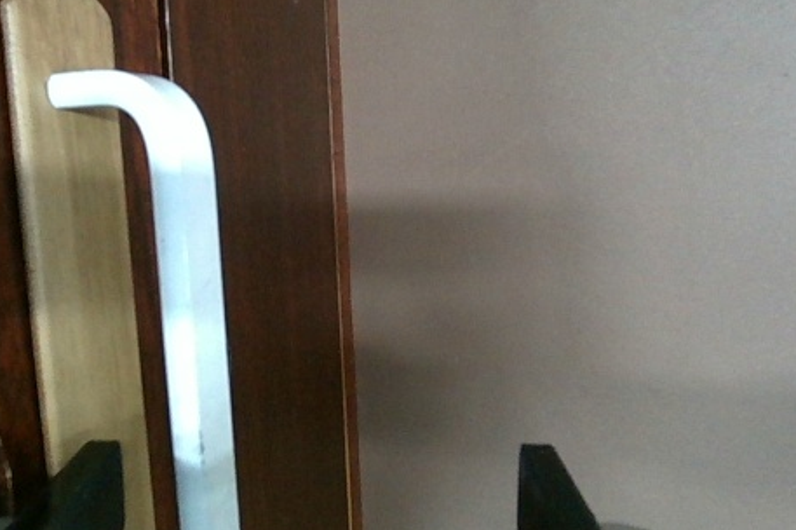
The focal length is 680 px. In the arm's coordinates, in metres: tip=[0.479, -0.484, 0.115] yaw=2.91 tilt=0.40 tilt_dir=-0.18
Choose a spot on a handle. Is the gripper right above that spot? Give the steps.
Handle: at (194, 373)
Going straight down, the gripper lands at: (455, 341)
Offset right in the picture ≈ -0.012 m
Offset up in the picture ≈ 0.035 m (measured parallel to the ground, though from here the point appears below the landing spot)
Picture right, in the arm's axes = (cos(yaw), sin(yaw)) = (cos(2.91), sin(2.91)) = (-0.973, 0.230)
Picture up, in the arm's axes = (-sin(yaw), cos(yaw)) = (-0.230, -0.973)
Move = offset right * picture right + offset up * picture up = -0.012 * (-0.973, 0.230) + 0.035 * (-0.230, -0.973) = (0.004, -0.037) m
New position = tip + move = (0.479, -0.484) + (0.004, -0.037) = (0.483, -0.521) m
Distance to move = sqrt(0.004^2 + (-0.037)^2) = 0.037 m
Lined up (within 0.02 m)? 0.037 >= 0.02, so no
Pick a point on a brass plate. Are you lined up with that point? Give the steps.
Brass plate: at (75, 304)
Going straight down, the gripper lands at: (455, 341)
Offset right in the picture ≈ -0.042 m
Offset up in the picture ≈ 0.048 m
Picture right, in the arm's axes = (cos(yaw), sin(yaw)) = (cos(2.91), sin(2.91)) = (-0.973, 0.230)
Picture up, in the arm's axes = (-sin(yaw), cos(yaw)) = (-0.230, -0.973)
Move = offset right * picture right + offset up * picture up = -0.042 * (-0.973, 0.230) + 0.048 * (-0.230, -0.973) = (0.030, -0.056) m
New position = tip + move = (0.479, -0.484) + (0.030, -0.056) = (0.509, -0.540) m
Distance to move = sqrt(0.030^2 + (-0.056)^2) = 0.064 m
Lined up (within 0.02 m)? 0.064 >= 0.02, so no
